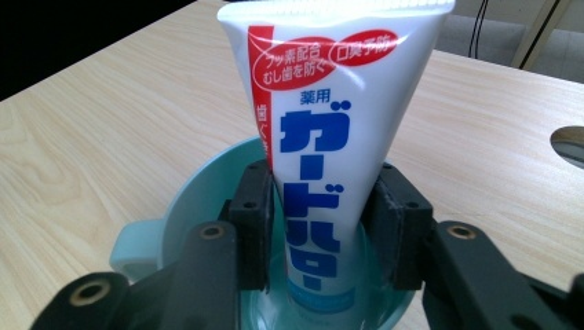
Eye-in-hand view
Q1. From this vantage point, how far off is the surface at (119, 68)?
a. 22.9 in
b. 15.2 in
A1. b. 15.2 in

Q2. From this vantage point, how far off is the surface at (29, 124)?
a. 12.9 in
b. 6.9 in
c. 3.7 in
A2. a. 12.9 in

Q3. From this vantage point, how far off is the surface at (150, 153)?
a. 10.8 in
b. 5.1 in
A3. a. 10.8 in

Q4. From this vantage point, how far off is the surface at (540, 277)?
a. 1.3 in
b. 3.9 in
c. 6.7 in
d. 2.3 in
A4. c. 6.7 in

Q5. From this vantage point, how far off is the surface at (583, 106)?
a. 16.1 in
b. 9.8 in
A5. b. 9.8 in

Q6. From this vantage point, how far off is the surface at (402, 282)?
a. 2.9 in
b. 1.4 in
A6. a. 2.9 in

